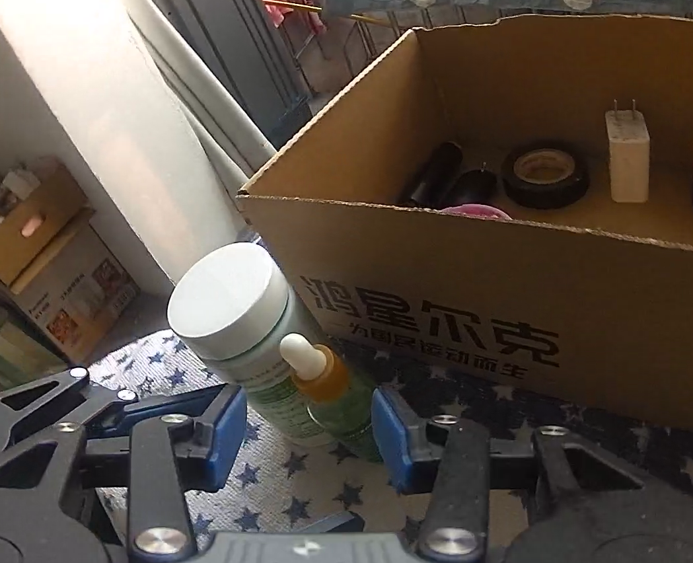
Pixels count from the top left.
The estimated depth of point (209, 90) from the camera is 49 inches.
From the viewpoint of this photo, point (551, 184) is 13 inches away.
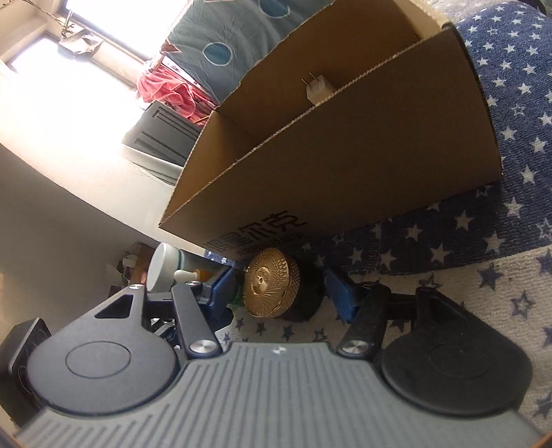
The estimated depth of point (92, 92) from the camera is 65 inches.
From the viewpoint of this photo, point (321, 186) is 7 inches away.
